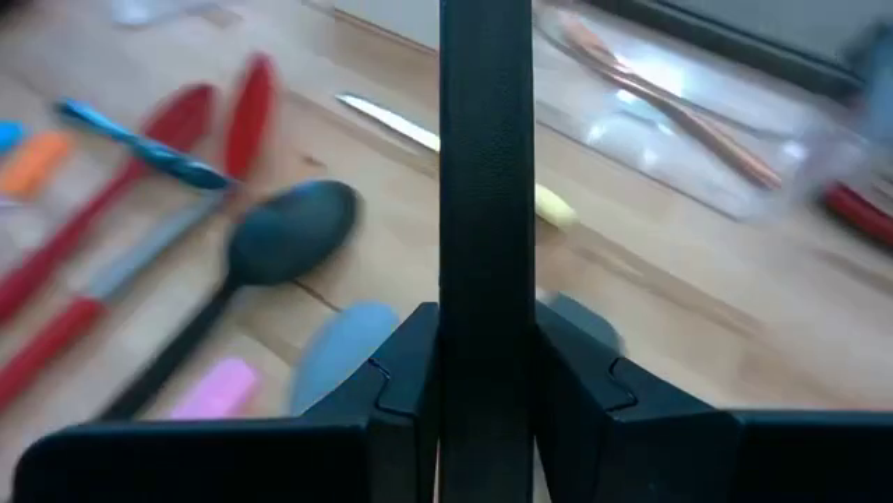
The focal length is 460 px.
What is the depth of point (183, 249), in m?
0.323
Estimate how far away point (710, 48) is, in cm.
38.7
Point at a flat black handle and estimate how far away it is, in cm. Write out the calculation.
Location: (484, 210)
Opposite edges: (440, 251), (533, 251)
Size in pixels = 533 − 440 = 93 px
Real size ≈ 1.9 cm
Depth = focal length × real size ÷ size in pixels = 460 × 1.9 ÷ 93 = 9.4 cm
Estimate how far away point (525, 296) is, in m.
0.091
